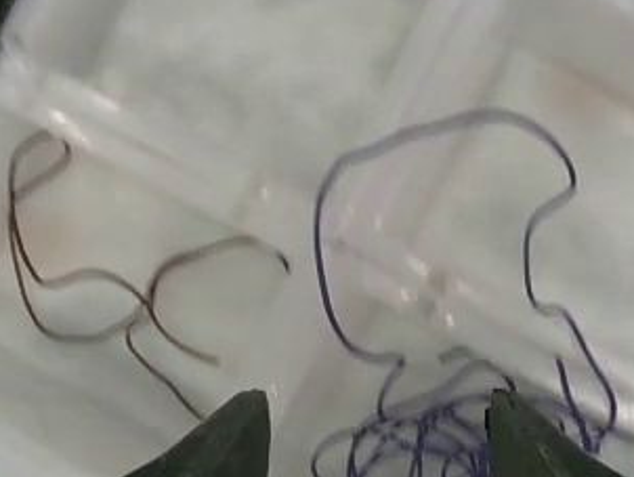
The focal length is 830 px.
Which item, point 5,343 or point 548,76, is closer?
point 548,76

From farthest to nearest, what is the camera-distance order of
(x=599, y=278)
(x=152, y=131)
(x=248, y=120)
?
(x=248, y=120)
(x=599, y=278)
(x=152, y=131)

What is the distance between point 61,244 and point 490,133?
0.641 feet

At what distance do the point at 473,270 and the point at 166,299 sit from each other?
5.26 inches

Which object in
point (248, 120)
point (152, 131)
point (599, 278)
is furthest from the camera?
point (248, 120)

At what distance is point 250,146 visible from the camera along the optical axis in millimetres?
368

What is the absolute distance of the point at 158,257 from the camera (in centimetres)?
37.0

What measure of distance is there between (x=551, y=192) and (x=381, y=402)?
0.368ft

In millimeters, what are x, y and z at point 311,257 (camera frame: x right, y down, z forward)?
(-1, 7, 278)

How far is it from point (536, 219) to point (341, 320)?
10.9cm

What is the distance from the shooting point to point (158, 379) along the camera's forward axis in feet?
1.191

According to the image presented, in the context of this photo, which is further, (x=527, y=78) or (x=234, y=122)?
(x=234, y=122)

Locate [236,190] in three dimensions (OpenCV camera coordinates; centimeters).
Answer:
(-2.7, -1.6, 28.7)

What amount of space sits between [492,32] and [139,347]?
0.655ft

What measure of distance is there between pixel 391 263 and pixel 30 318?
0.189 m

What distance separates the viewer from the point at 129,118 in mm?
299

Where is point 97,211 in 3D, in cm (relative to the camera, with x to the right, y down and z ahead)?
(-9.7, -1.1, 37.8)

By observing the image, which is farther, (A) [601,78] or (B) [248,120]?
(B) [248,120]

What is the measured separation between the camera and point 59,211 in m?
0.382

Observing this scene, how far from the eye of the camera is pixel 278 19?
0.372m

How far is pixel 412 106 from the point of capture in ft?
0.912

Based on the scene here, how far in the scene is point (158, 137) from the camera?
0.969ft

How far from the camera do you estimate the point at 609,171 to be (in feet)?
1.098
